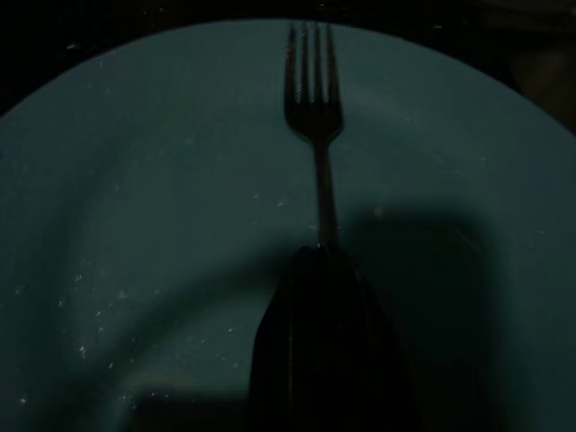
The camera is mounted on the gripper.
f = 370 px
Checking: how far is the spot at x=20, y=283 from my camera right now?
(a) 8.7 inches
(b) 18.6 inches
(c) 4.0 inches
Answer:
c
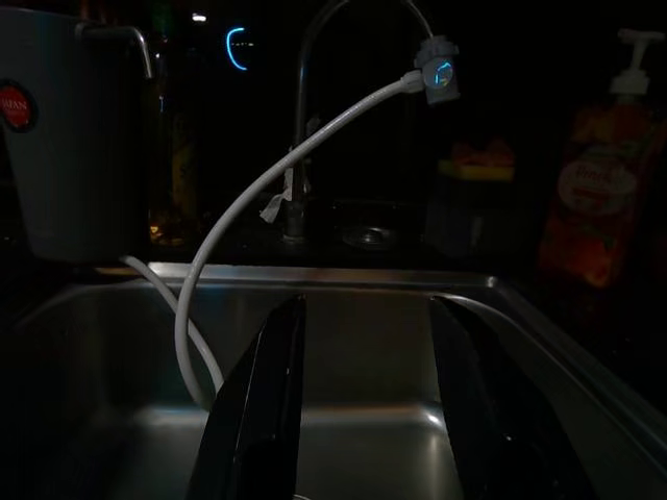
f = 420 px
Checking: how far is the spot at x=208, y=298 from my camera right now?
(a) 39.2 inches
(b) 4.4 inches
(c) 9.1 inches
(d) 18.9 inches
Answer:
d
